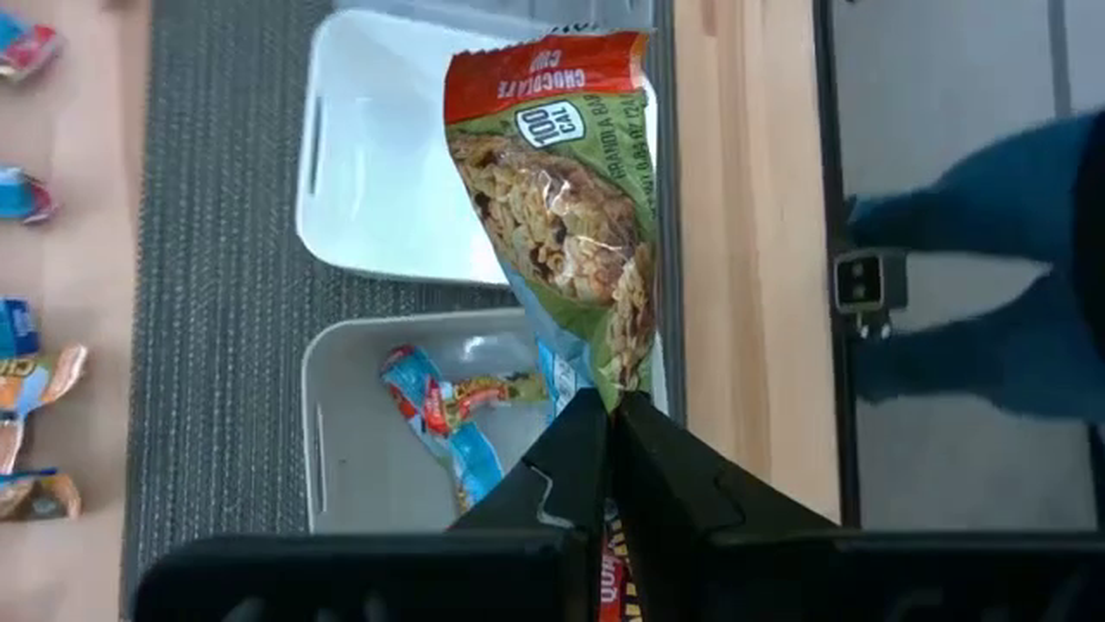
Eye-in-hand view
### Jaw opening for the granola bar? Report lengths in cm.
Around 3.0 cm, I'd say.

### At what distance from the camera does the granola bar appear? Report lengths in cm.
9.2 cm.

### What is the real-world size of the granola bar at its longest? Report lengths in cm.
Roughly 5.6 cm.

